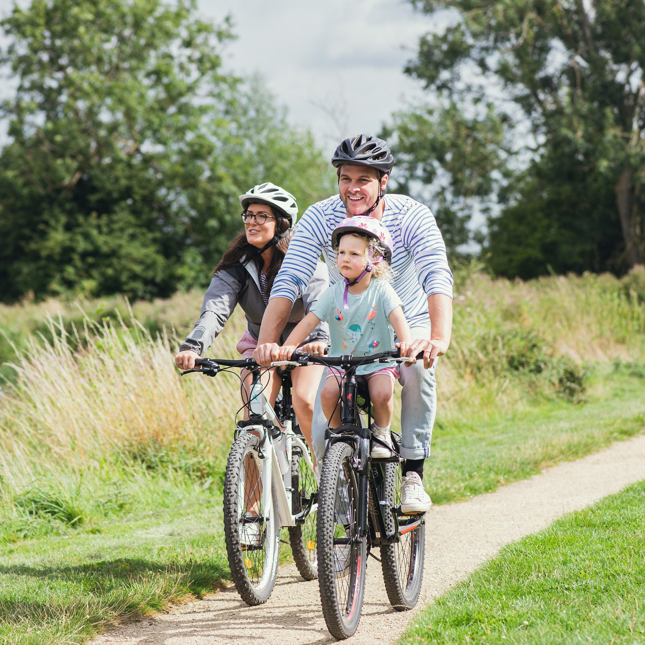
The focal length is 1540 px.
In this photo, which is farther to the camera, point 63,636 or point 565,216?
point 565,216

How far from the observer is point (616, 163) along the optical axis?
5237 centimetres

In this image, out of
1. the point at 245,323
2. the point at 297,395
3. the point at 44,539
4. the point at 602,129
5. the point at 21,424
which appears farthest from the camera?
the point at 602,129

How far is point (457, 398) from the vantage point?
2030cm

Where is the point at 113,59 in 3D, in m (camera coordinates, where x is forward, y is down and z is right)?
(65.06, -11.09, -8.80)

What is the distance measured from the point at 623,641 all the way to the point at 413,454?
6.40 ft

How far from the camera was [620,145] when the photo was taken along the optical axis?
52312 millimetres

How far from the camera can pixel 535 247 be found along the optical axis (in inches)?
2339

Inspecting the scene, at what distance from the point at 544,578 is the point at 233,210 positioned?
210 ft

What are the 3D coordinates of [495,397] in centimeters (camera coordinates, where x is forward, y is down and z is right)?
(2105, 103, 236)

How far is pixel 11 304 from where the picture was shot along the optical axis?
6381 centimetres

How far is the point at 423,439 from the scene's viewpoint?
764 centimetres

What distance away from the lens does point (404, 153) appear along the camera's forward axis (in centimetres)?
6128

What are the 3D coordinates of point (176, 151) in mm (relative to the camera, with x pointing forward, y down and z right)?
(68250, -7561, -6435)

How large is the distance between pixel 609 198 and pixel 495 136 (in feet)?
16.5

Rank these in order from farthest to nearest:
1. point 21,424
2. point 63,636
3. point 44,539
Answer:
1. point 21,424
2. point 44,539
3. point 63,636

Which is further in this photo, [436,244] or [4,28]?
[4,28]

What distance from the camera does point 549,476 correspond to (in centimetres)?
1396

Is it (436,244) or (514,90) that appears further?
(514,90)

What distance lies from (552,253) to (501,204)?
449 cm

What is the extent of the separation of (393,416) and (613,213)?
42663 millimetres

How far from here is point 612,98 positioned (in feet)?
180

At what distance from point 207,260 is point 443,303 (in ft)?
216
